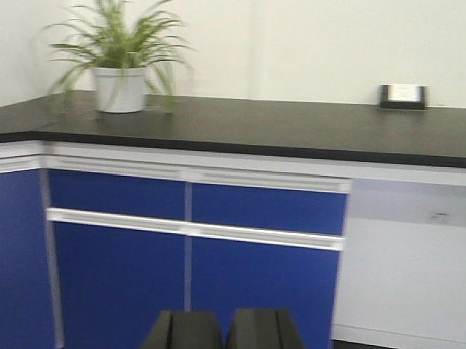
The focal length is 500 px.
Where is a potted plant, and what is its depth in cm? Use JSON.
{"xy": [107, 45], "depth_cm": 145.5}
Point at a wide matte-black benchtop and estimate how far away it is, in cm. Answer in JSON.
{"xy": [367, 128], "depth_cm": 132.6}
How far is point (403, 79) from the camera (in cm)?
168.9
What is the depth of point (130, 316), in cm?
141.0
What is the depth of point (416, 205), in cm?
147.1
